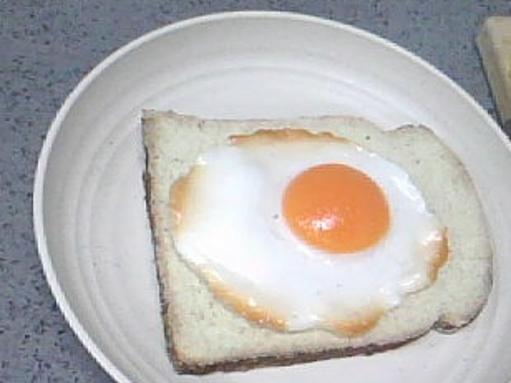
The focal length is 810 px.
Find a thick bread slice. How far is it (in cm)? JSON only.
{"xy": [208, 337], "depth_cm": 28.5}
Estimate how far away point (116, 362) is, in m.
0.27
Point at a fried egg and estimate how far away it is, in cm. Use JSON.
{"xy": [312, 234], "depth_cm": 30.3}
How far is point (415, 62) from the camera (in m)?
0.35
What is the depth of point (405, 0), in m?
0.41
